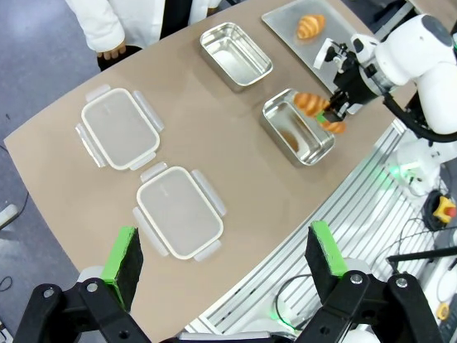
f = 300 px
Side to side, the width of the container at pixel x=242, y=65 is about 18.7 centimeters.
